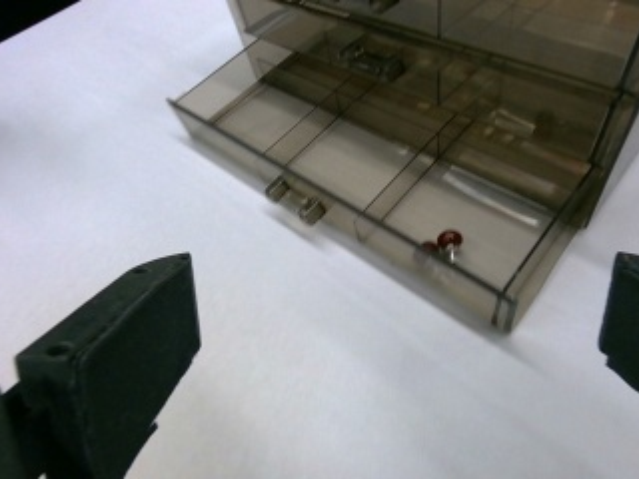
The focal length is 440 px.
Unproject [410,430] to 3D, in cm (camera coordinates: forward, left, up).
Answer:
(15.7, -3.4, -7.0)

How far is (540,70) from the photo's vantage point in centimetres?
15.2

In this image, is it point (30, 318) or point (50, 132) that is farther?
point (50, 132)

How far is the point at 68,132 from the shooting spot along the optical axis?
1.082 ft

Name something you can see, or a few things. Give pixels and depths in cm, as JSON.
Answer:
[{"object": "small metal pull handle", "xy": [296, 200], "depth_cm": 21.7}]

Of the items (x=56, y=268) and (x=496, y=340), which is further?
(x=56, y=268)

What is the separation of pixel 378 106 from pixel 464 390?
0.497 feet

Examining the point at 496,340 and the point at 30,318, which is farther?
the point at 30,318

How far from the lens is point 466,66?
0.17 metres

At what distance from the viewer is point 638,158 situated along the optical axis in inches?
8.07

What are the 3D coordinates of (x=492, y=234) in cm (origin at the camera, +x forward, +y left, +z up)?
(19.7, -8.1, 0.2)

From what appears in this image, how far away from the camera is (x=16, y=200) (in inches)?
11.56

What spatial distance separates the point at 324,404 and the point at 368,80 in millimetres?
160

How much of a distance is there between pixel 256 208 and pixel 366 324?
0.311ft

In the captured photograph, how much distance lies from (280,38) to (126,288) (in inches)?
8.62

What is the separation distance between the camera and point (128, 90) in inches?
13.72

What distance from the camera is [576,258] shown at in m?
0.18

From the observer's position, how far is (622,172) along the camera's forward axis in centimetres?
18.8
